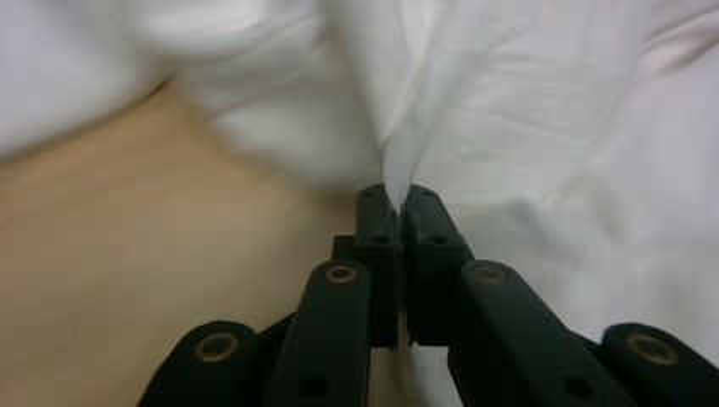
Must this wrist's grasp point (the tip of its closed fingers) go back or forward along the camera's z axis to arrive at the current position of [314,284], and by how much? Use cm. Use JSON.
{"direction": "back", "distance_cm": 4.3}

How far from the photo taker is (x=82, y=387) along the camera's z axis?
4.67 inches

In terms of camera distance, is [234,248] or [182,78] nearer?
[234,248]

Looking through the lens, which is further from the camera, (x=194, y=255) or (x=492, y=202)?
(x=492, y=202)

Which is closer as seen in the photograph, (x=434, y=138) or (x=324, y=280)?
(x=324, y=280)

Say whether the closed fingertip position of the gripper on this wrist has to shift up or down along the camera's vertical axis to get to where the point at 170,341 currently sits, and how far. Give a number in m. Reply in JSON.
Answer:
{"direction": "down", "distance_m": 0.040}

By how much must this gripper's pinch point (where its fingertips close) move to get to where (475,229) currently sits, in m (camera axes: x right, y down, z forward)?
(0.040, 0.004, 0.045)

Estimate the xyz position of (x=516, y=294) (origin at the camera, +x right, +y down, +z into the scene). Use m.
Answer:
(0.029, 0.017, 0.068)

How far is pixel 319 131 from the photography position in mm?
158

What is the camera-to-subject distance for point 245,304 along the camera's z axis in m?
0.13

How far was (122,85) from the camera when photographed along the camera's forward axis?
0.16 meters

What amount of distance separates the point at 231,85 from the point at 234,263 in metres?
0.08

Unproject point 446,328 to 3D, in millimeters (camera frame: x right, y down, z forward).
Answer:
(19, 27, 81)

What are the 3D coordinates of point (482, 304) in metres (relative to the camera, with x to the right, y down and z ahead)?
(0.022, 0.018, 0.065)

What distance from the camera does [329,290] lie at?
0.07m

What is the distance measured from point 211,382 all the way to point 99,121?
15.4 cm

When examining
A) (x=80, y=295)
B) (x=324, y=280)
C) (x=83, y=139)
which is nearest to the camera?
(x=324, y=280)

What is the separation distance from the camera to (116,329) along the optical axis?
0.413 ft

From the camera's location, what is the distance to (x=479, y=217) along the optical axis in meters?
0.16

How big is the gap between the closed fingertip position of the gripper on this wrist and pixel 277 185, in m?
0.06

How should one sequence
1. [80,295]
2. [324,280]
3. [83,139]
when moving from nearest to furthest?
[324,280]
[80,295]
[83,139]

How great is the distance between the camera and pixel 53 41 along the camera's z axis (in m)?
0.15

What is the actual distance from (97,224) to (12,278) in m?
0.03

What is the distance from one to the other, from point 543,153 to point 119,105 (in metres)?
0.19

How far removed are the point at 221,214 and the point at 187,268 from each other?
0.93 inches

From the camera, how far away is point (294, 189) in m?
0.14

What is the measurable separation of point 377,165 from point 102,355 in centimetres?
11.8
